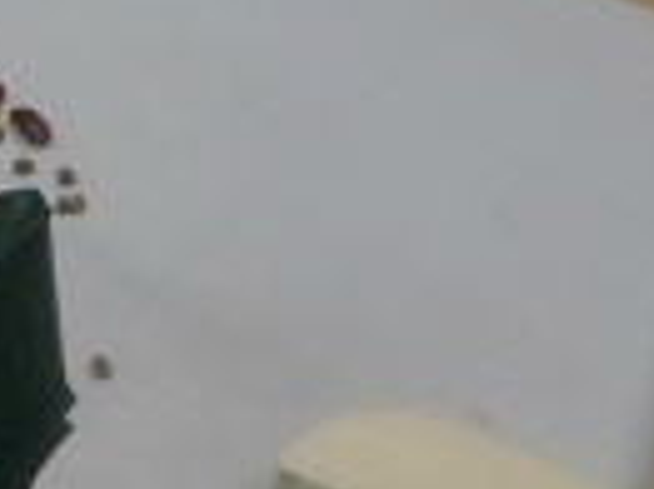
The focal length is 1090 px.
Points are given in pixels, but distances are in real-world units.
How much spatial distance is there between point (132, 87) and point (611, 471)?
7.27 inches

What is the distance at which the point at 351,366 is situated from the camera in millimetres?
266

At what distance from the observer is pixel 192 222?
0.296 m

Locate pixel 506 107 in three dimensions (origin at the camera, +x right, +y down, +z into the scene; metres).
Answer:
(0.063, -0.048, 0.374)

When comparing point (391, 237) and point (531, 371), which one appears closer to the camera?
point (531, 371)

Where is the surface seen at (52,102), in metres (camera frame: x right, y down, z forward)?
(-0.081, -0.043, 0.326)

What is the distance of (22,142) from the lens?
1.016 ft

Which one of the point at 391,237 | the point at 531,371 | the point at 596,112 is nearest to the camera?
the point at 531,371

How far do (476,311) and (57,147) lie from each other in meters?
0.126

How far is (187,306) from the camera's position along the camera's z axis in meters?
0.270

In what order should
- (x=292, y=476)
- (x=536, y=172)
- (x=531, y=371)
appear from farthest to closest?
(x=536, y=172) > (x=531, y=371) > (x=292, y=476)

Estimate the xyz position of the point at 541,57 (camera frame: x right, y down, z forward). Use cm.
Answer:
(8.2, -7.1, 40.7)

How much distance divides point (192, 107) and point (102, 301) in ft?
0.302

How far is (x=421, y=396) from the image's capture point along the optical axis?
262 millimetres

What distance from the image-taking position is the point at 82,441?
23.4 centimetres

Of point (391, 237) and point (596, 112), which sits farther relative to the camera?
point (596, 112)

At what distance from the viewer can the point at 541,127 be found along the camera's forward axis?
1.212ft

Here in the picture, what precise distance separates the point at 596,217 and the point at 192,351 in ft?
0.464

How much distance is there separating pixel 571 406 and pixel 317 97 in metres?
0.140

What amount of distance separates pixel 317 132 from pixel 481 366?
0.337ft

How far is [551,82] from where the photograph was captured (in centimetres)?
39.3

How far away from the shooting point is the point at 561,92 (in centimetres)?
39.0

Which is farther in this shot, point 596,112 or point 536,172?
point 596,112
